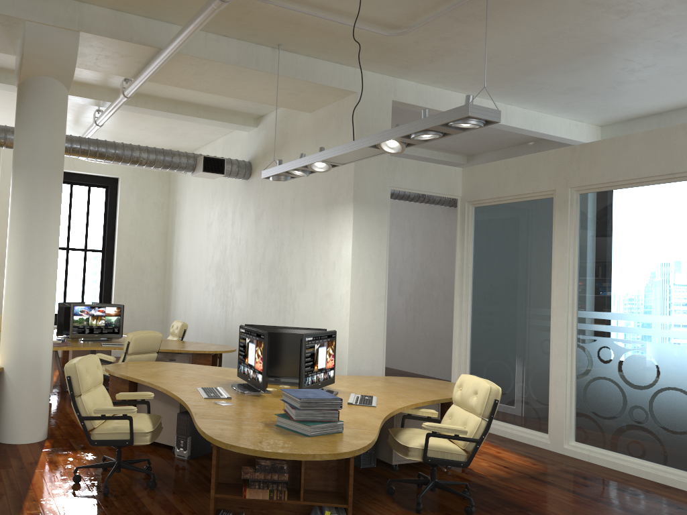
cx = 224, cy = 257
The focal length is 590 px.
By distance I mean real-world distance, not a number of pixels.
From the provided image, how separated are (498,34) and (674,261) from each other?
112 inches

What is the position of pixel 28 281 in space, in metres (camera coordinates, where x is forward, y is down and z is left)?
(5.97, 0.24, 1.97)

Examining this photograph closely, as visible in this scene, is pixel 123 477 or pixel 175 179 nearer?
pixel 123 477

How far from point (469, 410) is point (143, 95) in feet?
20.8

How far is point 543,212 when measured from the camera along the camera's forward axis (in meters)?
7.00

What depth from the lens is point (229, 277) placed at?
10.4 m

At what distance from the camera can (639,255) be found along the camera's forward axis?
6.00 m

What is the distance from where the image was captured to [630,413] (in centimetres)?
598

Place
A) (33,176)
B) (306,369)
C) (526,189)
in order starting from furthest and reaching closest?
(526,189)
(33,176)
(306,369)

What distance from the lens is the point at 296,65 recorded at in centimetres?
701

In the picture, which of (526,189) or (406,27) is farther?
(526,189)

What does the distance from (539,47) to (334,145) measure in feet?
8.25

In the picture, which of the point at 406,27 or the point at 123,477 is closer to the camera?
the point at 123,477

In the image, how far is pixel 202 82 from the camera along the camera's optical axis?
728 centimetres

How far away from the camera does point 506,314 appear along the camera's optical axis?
290 inches

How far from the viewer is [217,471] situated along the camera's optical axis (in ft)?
12.5

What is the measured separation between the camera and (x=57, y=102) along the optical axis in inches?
242

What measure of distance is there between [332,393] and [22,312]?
3120 millimetres

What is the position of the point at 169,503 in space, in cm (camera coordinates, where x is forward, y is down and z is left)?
(449, 186, 42)

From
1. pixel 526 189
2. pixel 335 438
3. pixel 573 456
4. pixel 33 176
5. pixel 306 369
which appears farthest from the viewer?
pixel 526 189

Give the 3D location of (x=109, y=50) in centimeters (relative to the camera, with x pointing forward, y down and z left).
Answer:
(642, -223, 125)

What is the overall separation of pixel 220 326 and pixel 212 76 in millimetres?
4925

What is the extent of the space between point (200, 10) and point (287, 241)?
411cm
